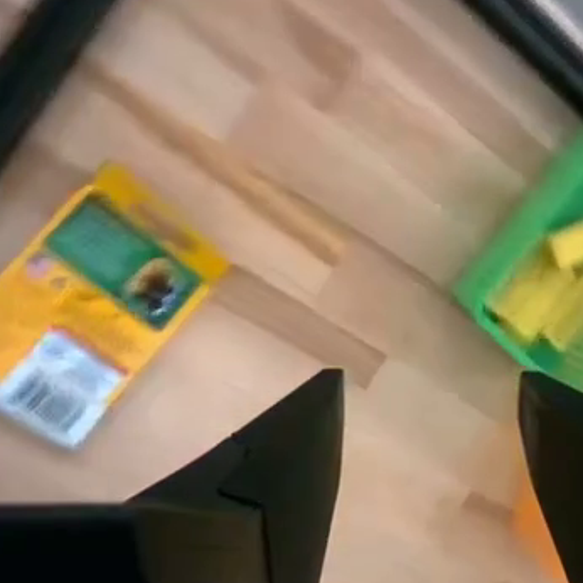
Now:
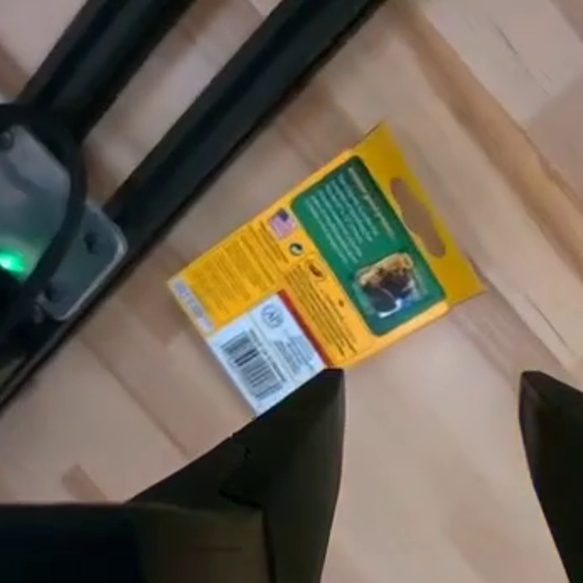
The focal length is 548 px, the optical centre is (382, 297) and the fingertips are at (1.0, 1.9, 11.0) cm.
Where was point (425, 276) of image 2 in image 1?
[182, 271]
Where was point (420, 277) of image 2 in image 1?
[178, 272]
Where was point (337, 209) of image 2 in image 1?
[90, 238]
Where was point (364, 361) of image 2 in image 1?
[155, 357]
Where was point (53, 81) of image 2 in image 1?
out of view
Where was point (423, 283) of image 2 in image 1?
[182, 276]
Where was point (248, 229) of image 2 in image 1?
[3, 280]
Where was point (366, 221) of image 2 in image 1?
[119, 241]
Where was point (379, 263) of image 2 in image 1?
[140, 272]
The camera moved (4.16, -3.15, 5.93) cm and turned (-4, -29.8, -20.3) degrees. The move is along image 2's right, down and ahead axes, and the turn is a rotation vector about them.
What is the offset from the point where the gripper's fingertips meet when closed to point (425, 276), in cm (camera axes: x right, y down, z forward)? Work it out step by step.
Same point in image 1: (182, 271)
Lens distortion: small
Without the rotation = (182, 271) rotated by (4, 29.8, 20.3) degrees = (498, 219)
Parallax in x = 498 - 425 = 73 px
Pixels from centre = 498 - 382 = 116 px
Depth = (focal length * move right - pixels from centre * move ahead) / parallax = (548 * 4.16 - 116 * 5.93) / 73 = (2279.68 - 687.88) / 73 = 1591.8 / 73 = 21.8 cm
Right of the camera = (x - centre x) * depth / focal length = (425 - 382) * 21.8 / 548 = 1.7 cm
Down from the camera = (y - centre y) * depth / focal length = (276 - 297) * 21.8 / 548 = -0.8 cm
Offset = (right, down, depth) - fingertips = (1.7, -0.8, 21.8) - (1.0, 1.9, 11.0) = (0.7, -2.7, 10.8) cm
If I closed now, would that point be between the fingertips? no
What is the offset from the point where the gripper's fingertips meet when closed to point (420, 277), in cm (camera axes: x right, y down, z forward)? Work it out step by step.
Same point in image 1: (178, 272)
Lens distortion: small
Without the rotation = (178, 272) rotated by (4, 29.8, 20.3) degrees = (494, 218)
Parallax in x = 494 - 420 = 74 px
Pixels from centre = 494 - 382 = 112 px
Depth = (focal length * move right - pixels from centre * move ahead) / parallax = (548 * 4.16 - 112 * 5.93) / 74 = (2279.68 - 664.16) / 74 = 1615.52 / 74 = 21.8 cm
Right of the camera = (x - centre x) * depth / focal length = (420 - 382) * 21.8 / 548 = 1.5 cm
Down from the camera = (y - centre y) * depth / focal length = (277 - 297) * 21.8 / 548 = -0.8 cm
Offset = (right, down, depth) - fingertips = (1.5, -0.8, 21.8) - (1.0, 1.9, 11.0) = (0.5, -2.7, 10.8) cm
If I closed now, would that point be between the fingertips? no
